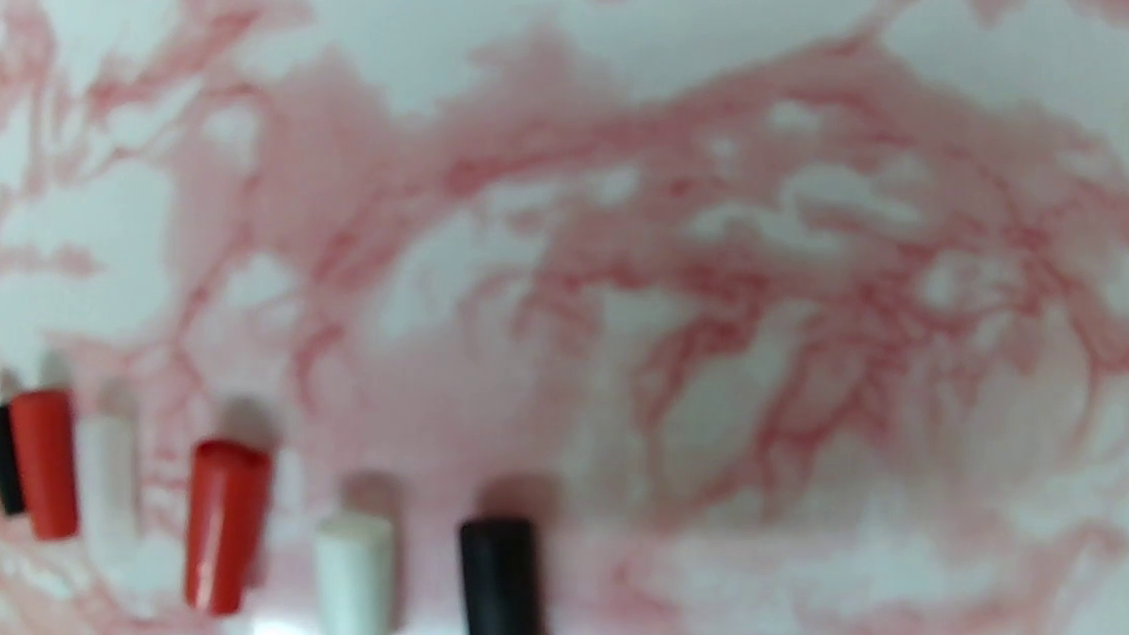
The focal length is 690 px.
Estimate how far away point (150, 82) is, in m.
0.13
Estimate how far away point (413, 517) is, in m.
0.13
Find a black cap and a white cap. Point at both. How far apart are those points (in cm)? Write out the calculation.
Black cap: pixel (497, 548), depth ~ 12.2 cm
White cap: pixel (352, 545), depth ~ 12.0 cm
Difference across the image ~ 2.8 cm
Depth difference = 12.2 - 12.0 = 0.2 cm
Straight-line distance = sqrt(difference across the image**2 + depth difference**2) = sqrt(2.8**2 + 0.2**2) = 2.8 cm
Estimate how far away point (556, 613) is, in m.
0.13
